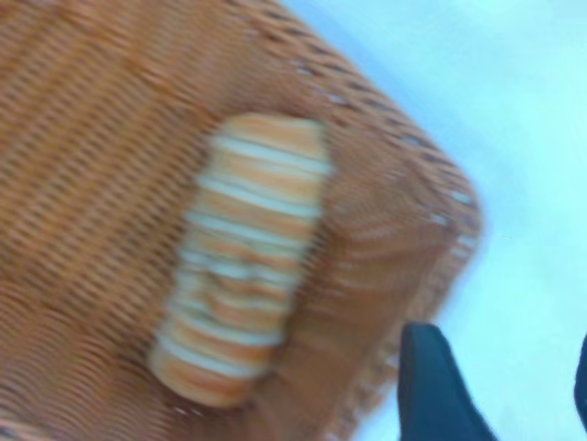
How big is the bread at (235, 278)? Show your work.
True size ≈ 14.2 cm
Edge pixels: (202, 403), (280, 116)
Size in the image = sqrt((280 - 202)^2 + (403 - 116)^2) = 297 px
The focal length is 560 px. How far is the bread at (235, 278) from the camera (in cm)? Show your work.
Distance from the camera = focal length * true size / size in the image = 560 * 14.2 / 297 = 26.8 cm
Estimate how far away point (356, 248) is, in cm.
30.9
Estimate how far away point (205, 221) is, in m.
0.257
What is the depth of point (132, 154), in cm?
30.0
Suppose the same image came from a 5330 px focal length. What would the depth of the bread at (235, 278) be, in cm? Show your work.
Distance from the camera = focal length * true size / size in the image = 5330 * 14.2 / 297 = 254.8 cm
